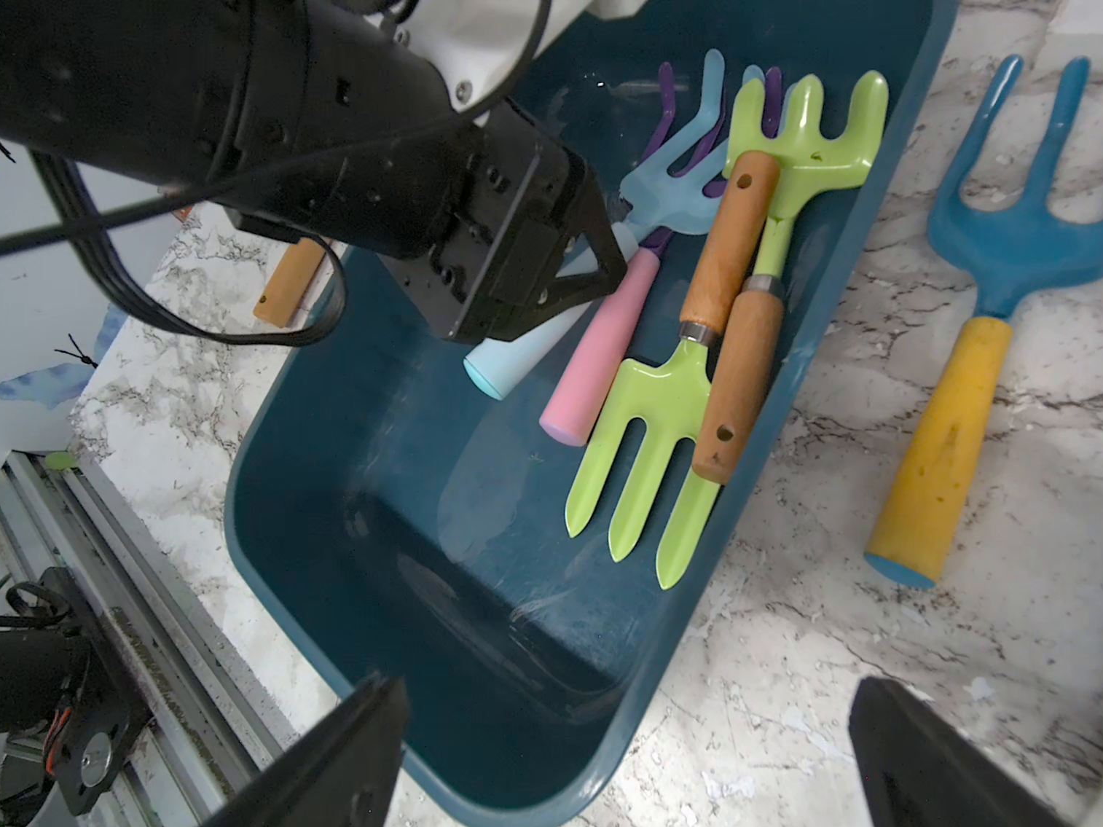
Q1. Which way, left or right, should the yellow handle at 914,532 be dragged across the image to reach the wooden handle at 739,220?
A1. left

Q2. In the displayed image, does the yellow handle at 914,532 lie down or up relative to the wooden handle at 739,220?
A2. down

